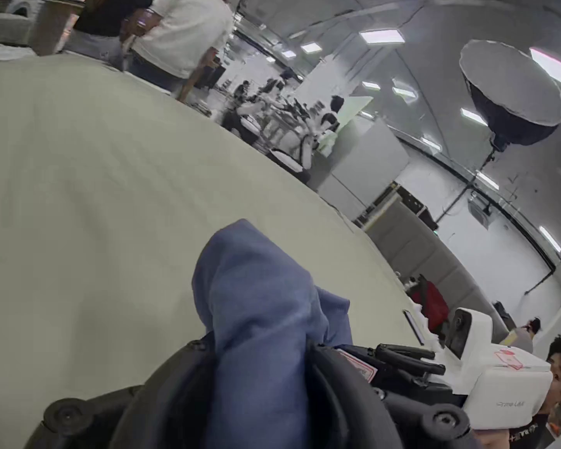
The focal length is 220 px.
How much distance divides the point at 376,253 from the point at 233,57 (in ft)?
23.773

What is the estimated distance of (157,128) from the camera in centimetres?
42.3

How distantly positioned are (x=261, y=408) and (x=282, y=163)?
303.8cm

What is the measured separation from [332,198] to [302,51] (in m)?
5.321

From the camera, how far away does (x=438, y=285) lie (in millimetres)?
984

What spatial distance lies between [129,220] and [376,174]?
3.755 meters

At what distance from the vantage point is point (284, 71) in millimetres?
3189

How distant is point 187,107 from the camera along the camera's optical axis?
795 mm

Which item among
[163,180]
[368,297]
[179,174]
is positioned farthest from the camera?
[368,297]

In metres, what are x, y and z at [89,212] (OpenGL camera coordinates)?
(-0.183, 0.015, -0.159)

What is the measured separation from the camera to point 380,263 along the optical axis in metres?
1.083

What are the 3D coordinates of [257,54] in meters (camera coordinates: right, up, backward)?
(-0.559, 5.366, -5.600)

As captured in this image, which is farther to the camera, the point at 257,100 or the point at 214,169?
the point at 257,100

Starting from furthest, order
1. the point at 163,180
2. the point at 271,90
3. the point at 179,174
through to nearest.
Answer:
1. the point at 271,90
2. the point at 179,174
3. the point at 163,180

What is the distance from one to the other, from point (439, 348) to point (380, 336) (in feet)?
2.213

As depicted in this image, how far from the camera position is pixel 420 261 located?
1.125 meters

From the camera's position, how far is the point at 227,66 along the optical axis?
225.20 inches

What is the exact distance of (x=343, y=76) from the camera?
16.473 ft

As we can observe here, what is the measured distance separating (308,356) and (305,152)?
10.686 ft

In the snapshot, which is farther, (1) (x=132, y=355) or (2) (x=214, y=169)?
(2) (x=214, y=169)

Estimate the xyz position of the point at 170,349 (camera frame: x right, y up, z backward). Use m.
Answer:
(-0.081, -0.093, -0.133)

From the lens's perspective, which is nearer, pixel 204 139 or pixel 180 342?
pixel 180 342

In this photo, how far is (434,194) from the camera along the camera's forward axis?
597.4 centimetres
